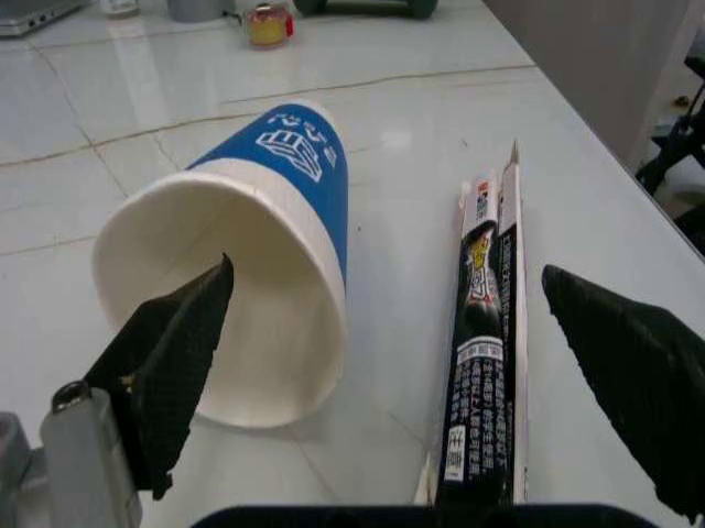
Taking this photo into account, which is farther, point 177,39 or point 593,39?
point 593,39

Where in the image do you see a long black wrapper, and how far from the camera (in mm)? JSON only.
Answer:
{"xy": [483, 331], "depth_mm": 147}

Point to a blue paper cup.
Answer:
(253,287)

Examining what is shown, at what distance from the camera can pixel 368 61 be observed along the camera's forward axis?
42.8cm

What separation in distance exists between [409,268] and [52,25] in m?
0.699

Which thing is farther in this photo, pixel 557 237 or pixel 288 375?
pixel 557 237

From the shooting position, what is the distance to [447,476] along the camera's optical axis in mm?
117

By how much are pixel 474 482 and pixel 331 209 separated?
8.9 centimetres

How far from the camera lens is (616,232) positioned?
0.226 m

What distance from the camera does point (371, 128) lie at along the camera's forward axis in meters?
0.324

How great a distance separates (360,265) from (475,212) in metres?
0.070

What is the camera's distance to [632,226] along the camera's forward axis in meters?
0.229

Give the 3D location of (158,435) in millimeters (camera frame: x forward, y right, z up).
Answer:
(74, -40, -27)

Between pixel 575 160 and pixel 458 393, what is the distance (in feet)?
0.734

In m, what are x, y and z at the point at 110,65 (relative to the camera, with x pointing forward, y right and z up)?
(0.456, -0.306, 0.193)

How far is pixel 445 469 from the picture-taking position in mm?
119

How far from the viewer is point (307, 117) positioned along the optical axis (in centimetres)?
19.0

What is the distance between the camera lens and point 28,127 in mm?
351

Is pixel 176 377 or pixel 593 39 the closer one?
pixel 176 377
